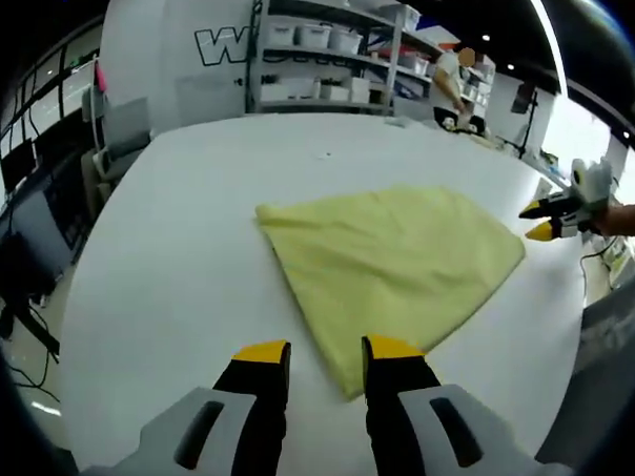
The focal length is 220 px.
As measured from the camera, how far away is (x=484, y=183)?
1.563 feet

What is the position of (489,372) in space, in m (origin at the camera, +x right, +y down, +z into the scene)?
(0.148, 0.118, 0.124)

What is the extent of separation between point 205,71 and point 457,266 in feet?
8.756

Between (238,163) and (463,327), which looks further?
(238,163)

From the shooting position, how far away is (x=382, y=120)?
996mm

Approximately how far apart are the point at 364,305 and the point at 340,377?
0.066 meters

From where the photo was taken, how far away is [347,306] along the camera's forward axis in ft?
0.586

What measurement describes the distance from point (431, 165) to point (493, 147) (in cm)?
128.0

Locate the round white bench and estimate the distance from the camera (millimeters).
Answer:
(177, 248), 218 millimeters

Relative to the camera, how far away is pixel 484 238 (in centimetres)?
27.4

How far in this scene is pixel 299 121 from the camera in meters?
0.759

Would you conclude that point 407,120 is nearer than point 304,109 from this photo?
Yes

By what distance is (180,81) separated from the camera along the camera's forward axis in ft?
2.897

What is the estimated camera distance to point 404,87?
9.128ft

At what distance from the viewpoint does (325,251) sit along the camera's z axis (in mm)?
220

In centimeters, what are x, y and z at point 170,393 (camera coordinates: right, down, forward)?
(-10.9, 11.2, 10.6)

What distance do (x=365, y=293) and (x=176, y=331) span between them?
0.168m

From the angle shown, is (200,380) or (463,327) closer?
(200,380)
